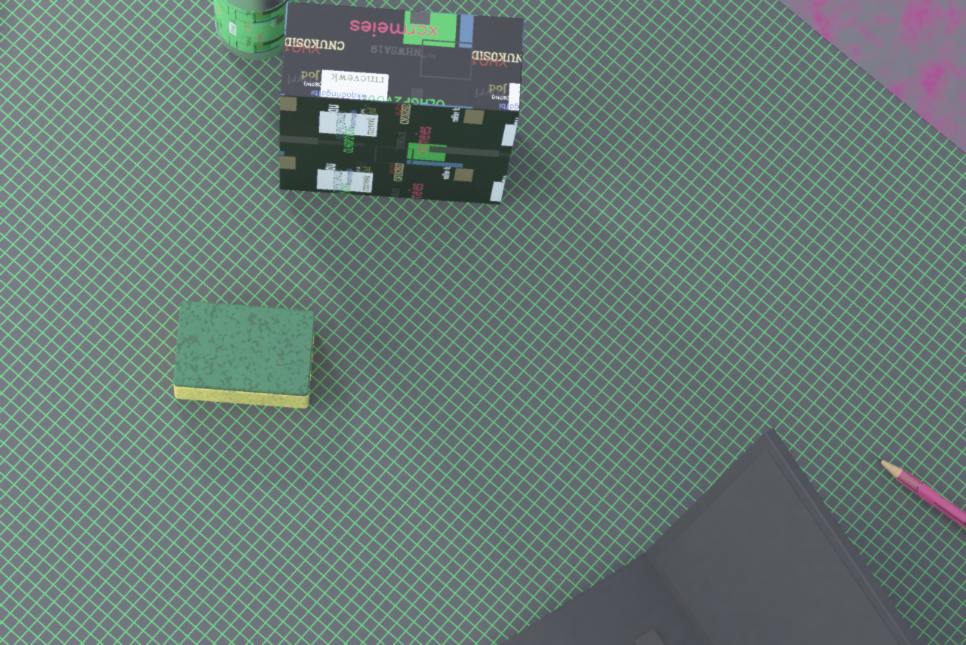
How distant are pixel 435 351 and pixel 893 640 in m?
0.425

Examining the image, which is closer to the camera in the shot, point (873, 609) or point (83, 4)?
point (873, 609)

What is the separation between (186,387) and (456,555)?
0.721ft

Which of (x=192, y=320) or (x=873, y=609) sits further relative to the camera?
(x=192, y=320)

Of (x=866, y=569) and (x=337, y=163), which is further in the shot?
(x=337, y=163)

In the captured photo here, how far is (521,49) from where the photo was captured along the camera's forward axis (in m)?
2.187

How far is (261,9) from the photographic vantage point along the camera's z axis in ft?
7.519

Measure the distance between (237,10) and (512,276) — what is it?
0.888 ft

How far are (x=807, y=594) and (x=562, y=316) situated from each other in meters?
0.312

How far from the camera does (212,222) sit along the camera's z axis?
2.354 meters

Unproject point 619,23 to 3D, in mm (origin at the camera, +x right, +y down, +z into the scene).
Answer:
(99, -217, 2413)

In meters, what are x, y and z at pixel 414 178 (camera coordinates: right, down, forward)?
(-0.048, -0.101, 2.322)

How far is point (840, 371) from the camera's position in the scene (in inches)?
92.61

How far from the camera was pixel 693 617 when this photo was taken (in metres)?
2.280

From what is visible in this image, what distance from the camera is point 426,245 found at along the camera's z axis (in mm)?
2359

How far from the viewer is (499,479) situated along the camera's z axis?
2316 millimetres

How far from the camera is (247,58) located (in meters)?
2.387
